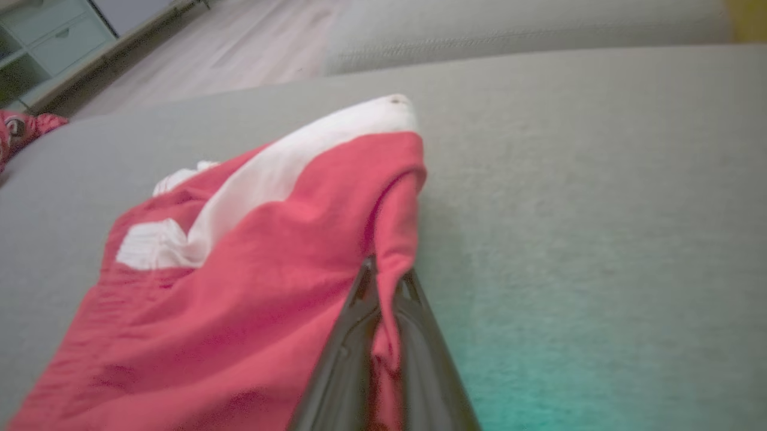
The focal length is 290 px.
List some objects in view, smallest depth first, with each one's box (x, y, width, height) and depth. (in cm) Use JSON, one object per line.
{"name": "gray sofa", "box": [0, 45, 767, 386], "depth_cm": 11.9}
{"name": "gray sofa", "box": [324, 0, 408, 75], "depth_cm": 41.0}

